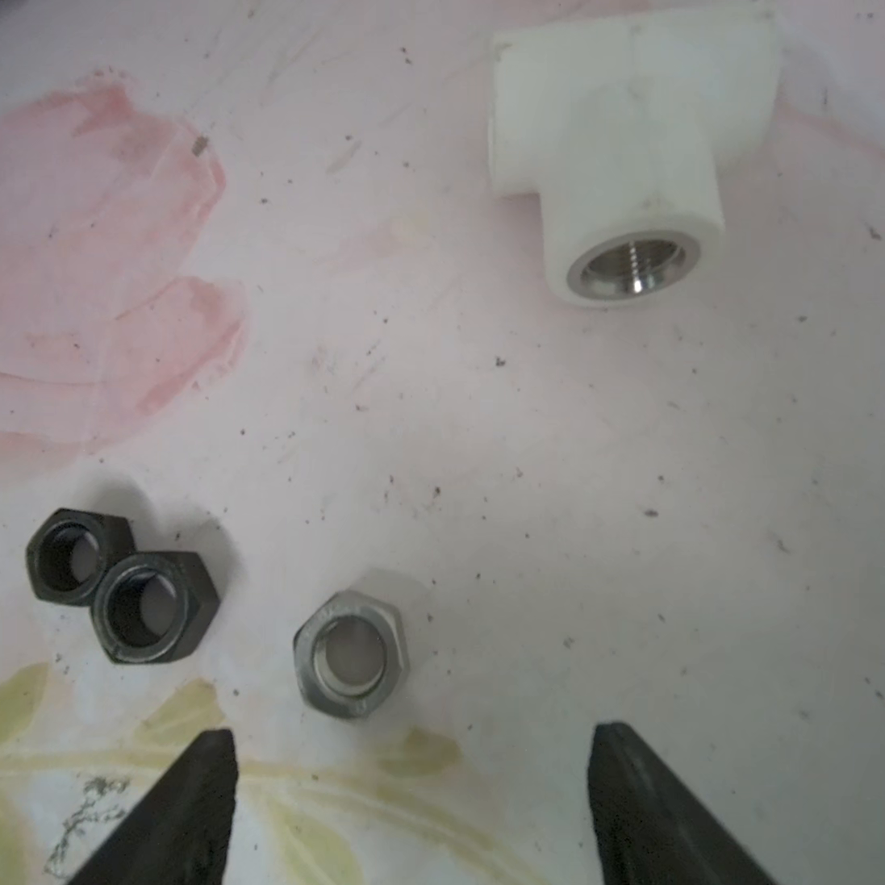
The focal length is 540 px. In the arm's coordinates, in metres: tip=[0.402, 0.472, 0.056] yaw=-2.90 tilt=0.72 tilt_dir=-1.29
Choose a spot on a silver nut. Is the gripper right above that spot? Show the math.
Silver nut: pixel (352, 656)
Spot straight below the gripper: (416, 720)
Error right in the picture ≈ -0.015 m
Error up in the picture ≈ 0.013 m
Picture right, in the arm's axes = (cos(yaw), sin(yaw)) = (cos(-2.90), sin(-2.90)) = (-0.971, -0.239)
Picture up, in the arm's axes = (-sin(yaw), cos(yaw)) = (0.239, -0.971)
Move = error right × picture right + error up × picture up = -0.015 × (-0.971, -0.239) + 0.013 × (0.239, -0.971) = (0.018, -0.009) m
Target = tip + move = (0.402, 0.472) + (0.018, -0.009) = (0.420, 0.463) m
Length of the move = √(0.018² + (-0.009)²) = 0.02012 m
Lined up (within 0.02 m)? 0.02012 ≥ 0.02, so no
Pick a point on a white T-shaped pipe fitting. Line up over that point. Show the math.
White T-shaped pipe fitting: pixel (630, 139)
Spot straight below the gripper: (416, 720)
Error right in the picture ≈ 0.049 m
Error up in the picture ≈ 0.119 m
Picture right, in the arm's axes = (cos(yaw), sin(yaw)) = (cos(-2.90), sin(-2.90)) = (-0.971, -0.239)
Picture up, in the arm's axes = (-sin(yaw), cos(yaw)) = (0.239, -0.971)
Move = error right × picture right + error up × picture up = 0.049 × (-0.971, -0.239) + 0.119 × (0.239, -0.971) = (-0.019, -0.127) m
Target = tip + move = (0.402, 0.472) + (-0.019, -0.127) = (0.383, 0.345) m
Length of the move = √((-0.019)² + (-0.127)²) = 0.128 m
Lined up before the move (within 0.02 m)? 0.128 ≥ 0.02, so no
